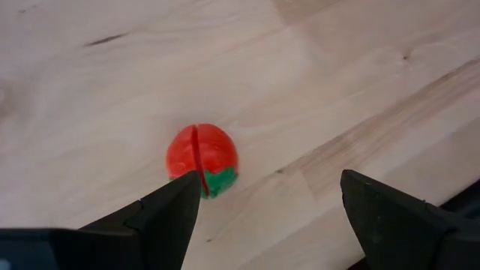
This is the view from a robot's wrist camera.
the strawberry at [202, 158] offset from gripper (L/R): 3.2 centimeters to the left.
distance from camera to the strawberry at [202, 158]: 13.3 centimeters.
